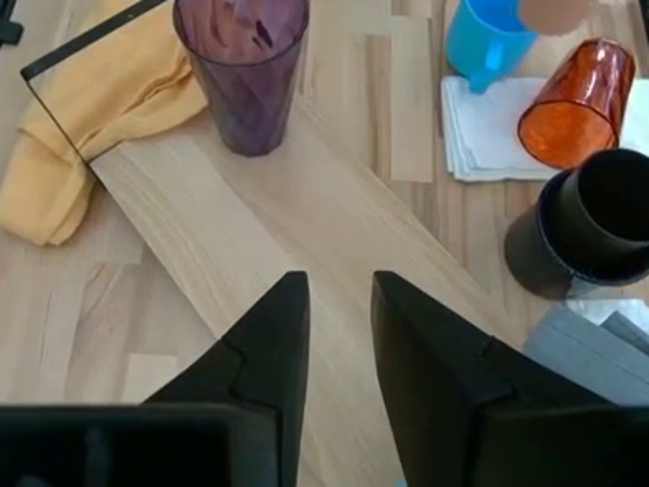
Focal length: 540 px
Query: Sorting the blue mug and the orange cup by pixel row counted from the top, largest first, which ends up first in the list: the blue mug or the orange cup?
Result: the orange cup
Query: If a loop walks image rows from top to bottom, which of the blue mug or the orange cup does it hit first?
Result: the blue mug
